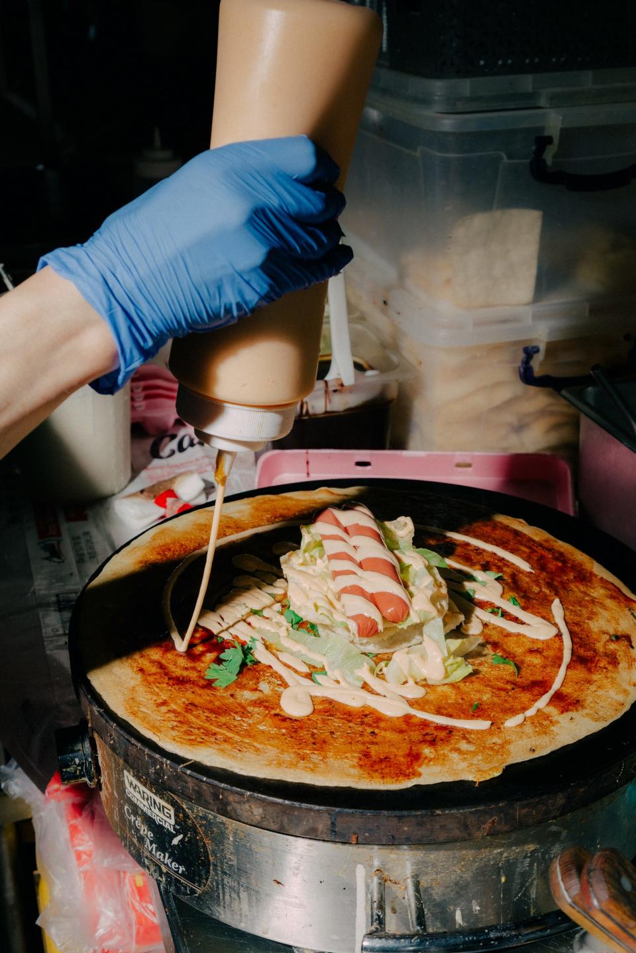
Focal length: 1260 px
Query: Find the true width of the blue nitrile glove at (x=210, y=245).
Result: About 8.6 cm
Query: How much does the white bottle cap at (x=232, y=421) measure along its longest side?
Result: About 6.7 cm
Query: For this photo, is the blue nitrile glove at (x=210, y=245) or the pink plastic tray at (x=425, y=467) closer to the camera?
Result: The blue nitrile glove
